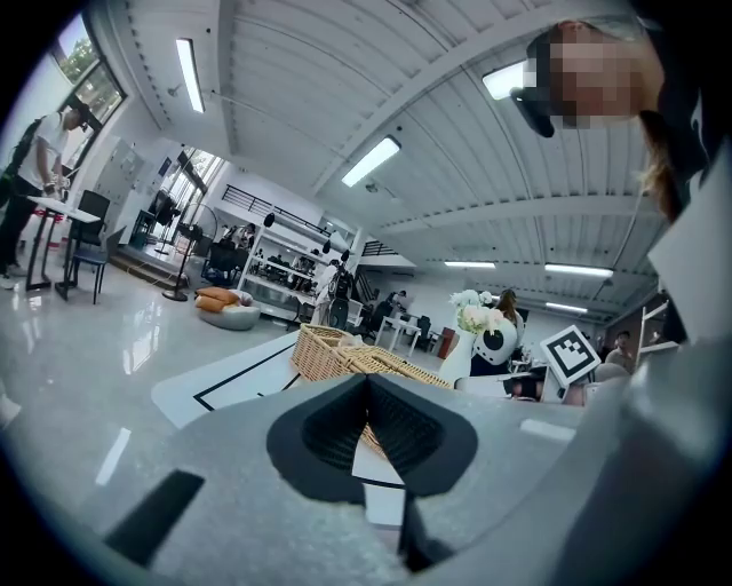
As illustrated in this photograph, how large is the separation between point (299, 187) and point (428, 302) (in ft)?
15.633

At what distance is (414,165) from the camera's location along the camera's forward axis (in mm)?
2054

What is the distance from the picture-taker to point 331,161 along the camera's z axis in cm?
247.1

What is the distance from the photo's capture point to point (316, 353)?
0.318m

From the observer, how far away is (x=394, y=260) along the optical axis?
18.261 feet

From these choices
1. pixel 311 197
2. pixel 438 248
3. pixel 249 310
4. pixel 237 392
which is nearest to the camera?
pixel 237 392

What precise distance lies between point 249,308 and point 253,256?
0.961m

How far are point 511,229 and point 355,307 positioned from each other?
132.56 inches

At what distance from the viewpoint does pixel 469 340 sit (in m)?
0.529

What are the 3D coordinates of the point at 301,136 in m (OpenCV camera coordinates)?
(-0.970, -2.293, 2.019)

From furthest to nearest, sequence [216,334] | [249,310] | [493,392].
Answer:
[249,310] > [216,334] > [493,392]

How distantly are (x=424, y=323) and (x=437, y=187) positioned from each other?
3846 mm

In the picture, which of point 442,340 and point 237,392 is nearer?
point 237,392

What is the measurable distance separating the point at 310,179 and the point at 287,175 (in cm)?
53.3

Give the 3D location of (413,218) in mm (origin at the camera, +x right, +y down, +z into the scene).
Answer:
(1005, -1482, 3415)

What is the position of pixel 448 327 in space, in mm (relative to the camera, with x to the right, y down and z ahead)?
(2515, 1198, 4852)

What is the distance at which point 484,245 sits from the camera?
3.201 m

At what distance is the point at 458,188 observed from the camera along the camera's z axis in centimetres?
213.9

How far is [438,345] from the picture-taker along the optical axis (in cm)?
491.9

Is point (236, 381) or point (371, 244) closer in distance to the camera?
point (236, 381)

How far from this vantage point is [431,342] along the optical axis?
504.9cm

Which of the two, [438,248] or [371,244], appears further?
[371,244]

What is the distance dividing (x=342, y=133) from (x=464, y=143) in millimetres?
1535
